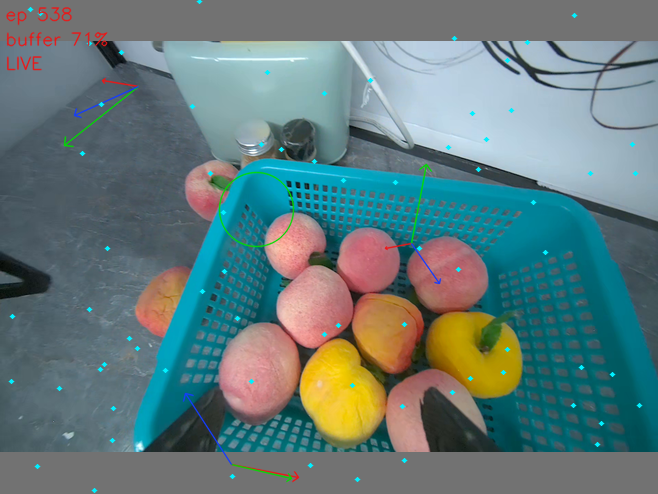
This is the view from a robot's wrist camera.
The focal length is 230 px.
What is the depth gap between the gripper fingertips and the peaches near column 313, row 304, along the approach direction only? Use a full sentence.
Along the tool axis, the peaches near column 313, row 304 sit beyond the tool tip by 0.110m.

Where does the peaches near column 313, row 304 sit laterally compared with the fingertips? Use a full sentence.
The off-center distance of the peaches near column 313, row 304 from the gripper centerline is 0.010m to the left.

